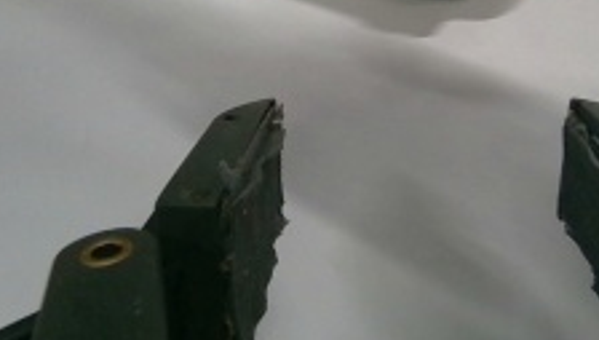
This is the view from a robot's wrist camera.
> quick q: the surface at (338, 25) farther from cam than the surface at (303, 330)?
yes
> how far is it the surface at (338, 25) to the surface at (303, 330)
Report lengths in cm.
roughly 9.5 cm
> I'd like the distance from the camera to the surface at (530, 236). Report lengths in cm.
roughly 12.8 cm
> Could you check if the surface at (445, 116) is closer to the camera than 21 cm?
yes
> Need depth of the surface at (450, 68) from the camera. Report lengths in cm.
roughly 16.1 cm
